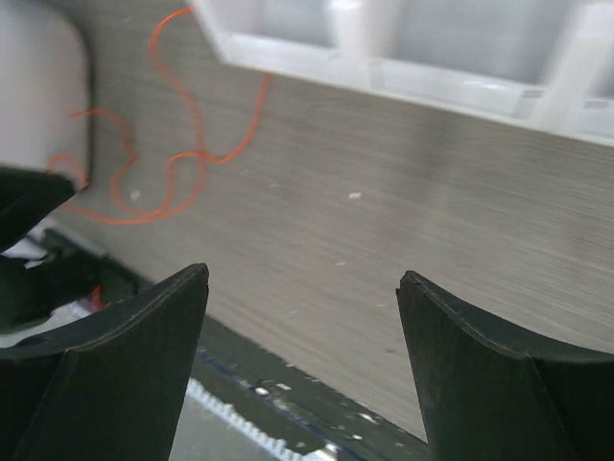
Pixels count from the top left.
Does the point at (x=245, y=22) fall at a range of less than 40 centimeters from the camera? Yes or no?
yes
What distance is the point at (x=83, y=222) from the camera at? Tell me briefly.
Roughly 50 centimeters from the viewpoint.
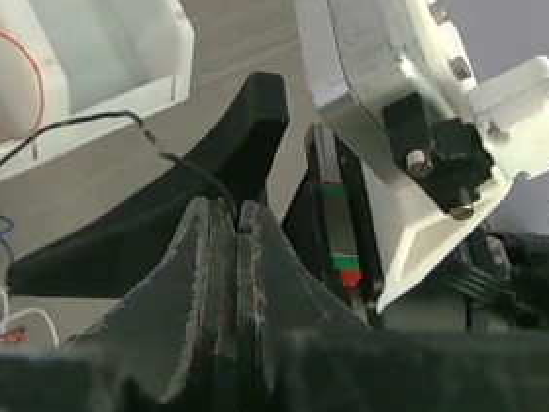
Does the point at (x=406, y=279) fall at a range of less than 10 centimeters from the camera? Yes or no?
no
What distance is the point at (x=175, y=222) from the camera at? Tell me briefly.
Roughly 25 centimeters from the viewpoint.
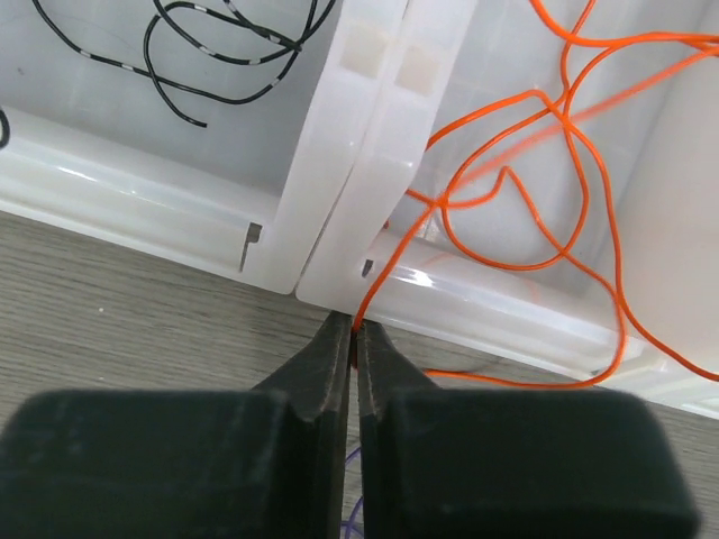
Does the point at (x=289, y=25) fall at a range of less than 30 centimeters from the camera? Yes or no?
yes
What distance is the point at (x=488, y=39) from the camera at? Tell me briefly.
Roughly 15 centimeters from the viewpoint.
